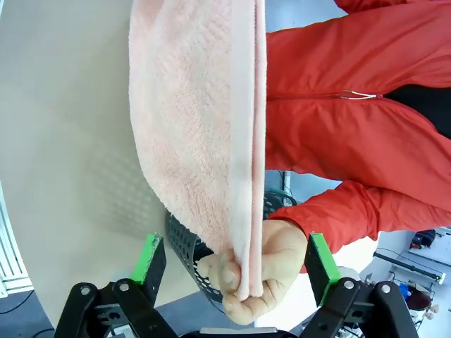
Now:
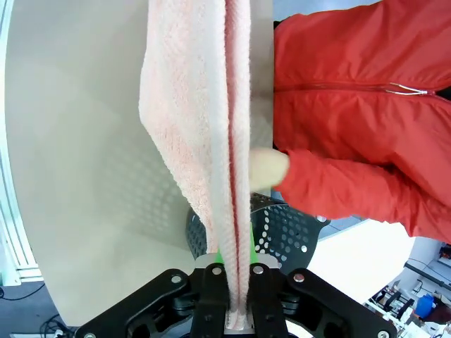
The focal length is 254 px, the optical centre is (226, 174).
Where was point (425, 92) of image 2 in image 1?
[374, 96]
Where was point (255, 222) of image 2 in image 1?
hidden
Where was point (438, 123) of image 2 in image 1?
[387, 121]
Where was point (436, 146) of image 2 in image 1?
[386, 140]
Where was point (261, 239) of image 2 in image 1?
hidden
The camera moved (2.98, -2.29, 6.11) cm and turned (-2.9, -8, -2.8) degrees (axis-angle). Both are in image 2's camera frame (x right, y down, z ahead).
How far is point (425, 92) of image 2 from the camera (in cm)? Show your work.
In image 1: (374, 96)
Lens distortion: too large to triangulate
Estimated depth: about 28.7 cm
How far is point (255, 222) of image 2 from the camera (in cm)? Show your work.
In image 1: hidden, so can't triangulate
Estimated depth: about 64.4 cm
